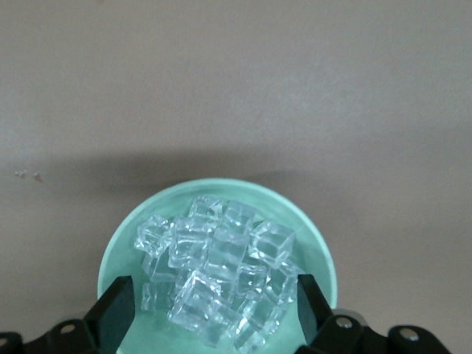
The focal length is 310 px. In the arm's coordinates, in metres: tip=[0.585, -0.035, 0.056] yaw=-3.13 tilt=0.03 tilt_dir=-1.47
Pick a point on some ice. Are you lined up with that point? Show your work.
Ice: at (272, 240)
Spot straight below the gripper: (218, 258)
Gap right in the image ≈ 0.034 m
Gap up in the image ≈ 0.012 m
Image right, in the arm's axes = (cos(yaw), sin(yaw)) = (cos(-3.13), sin(-3.13)) = (-1.000, -0.012)
Image up, in the arm's axes = (-sin(yaw), cos(yaw)) = (0.012, -1.000)
Move = gap right · image right + gap up · image up = 0.034 · (-1.000, -0.012) + 0.012 · (0.012, -1.000) = (-0.034, -0.012) m
Goal = tip + move = (0.585, -0.035) + (-0.034, -0.012) = (0.551, -0.047) m
Distance to move = √((-0.034)² + (-0.012)²) = 0.036 m
Lined up (within 0.02 m)? 0.036 ≥ 0.02, so no
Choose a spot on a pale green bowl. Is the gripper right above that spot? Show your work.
Pale green bowl: at (154, 339)
Spot straight below the gripper: (218, 258)
Gap right in the image ≈ -0.042 m
Gap up in the image ≈ -0.051 m
Image right, in the arm's axes = (cos(yaw), sin(yaw)) = (cos(-3.13), sin(-3.13)) = (-1.000, -0.012)
Image up, in the arm's axes = (-sin(yaw), cos(yaw)) = (0.012, -1.000)
Move = gap right · image right + gap up · image up = -0.042 · (-1.000, -0.012) + (-0.051) · (0.012, -1.000) = (0.041, 0.052) m
Goal = tip + move = (0.585, -0.035) + (0.041, 0.052) = (0.626, 0.017) m
Distance to move = √(0.041² + 0.052²) = 0.066 m
Lined up (within 0.02 m)? 0.066 ≥ 0.02, so no
